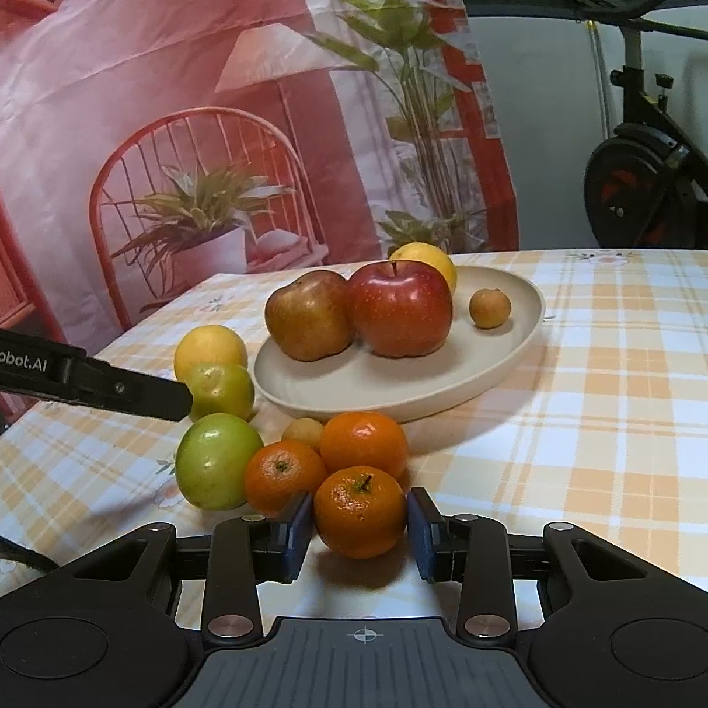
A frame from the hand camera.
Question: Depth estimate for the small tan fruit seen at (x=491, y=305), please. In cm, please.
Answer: 27.3

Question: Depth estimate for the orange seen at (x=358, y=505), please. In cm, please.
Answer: 13.0

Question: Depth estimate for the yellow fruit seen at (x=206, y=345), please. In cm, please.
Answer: 29.1

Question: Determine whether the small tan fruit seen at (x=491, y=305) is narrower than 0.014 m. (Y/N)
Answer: N.

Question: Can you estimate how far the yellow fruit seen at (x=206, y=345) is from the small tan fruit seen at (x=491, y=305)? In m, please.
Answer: 0.196

